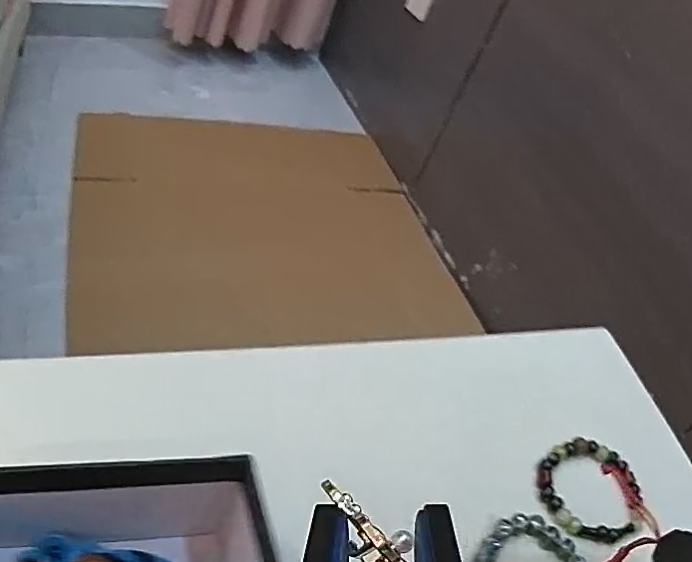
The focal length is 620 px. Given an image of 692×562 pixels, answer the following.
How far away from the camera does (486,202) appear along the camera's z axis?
41.44 inches

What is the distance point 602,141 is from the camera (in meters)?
0.814

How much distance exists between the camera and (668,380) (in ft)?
2.320

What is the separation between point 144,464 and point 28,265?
80.5 cm

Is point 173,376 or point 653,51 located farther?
point 653,51

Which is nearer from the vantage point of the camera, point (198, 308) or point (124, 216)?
point (198, 308)

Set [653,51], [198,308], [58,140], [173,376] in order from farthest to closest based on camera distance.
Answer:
1. [58,140]
2. [198,308]
3. [653,51]
4. [173,376]

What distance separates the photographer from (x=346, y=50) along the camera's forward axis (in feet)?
5.058

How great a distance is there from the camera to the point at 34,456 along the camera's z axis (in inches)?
8.41

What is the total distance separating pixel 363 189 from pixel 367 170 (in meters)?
0.082

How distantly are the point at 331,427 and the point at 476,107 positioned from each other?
0.929 meters

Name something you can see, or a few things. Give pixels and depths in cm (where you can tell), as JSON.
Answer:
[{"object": "black jewelry box", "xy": [94, 471], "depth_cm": 16.5}, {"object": "small butterfly brooch", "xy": [373, 536]}]

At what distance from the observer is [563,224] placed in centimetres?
88.5

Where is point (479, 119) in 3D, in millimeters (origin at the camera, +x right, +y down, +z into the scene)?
(236, -298, 1072)

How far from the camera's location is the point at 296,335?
3.003 feet

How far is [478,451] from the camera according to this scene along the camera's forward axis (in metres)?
0.286

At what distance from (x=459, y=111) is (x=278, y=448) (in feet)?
3.235

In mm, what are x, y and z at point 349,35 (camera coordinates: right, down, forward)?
(3, -649, 1528)
